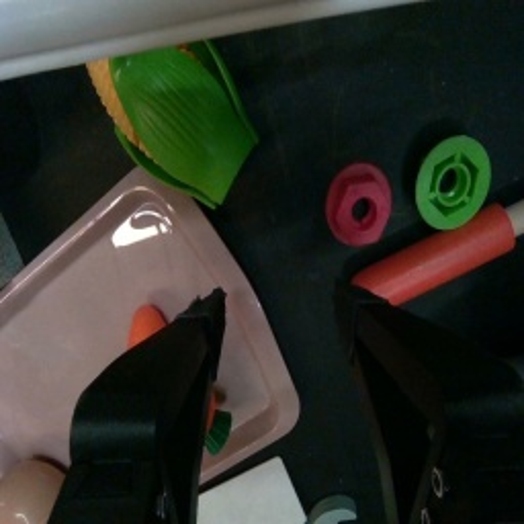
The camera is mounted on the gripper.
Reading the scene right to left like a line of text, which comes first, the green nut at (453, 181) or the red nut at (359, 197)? the green nut
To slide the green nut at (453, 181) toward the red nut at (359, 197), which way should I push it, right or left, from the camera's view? left
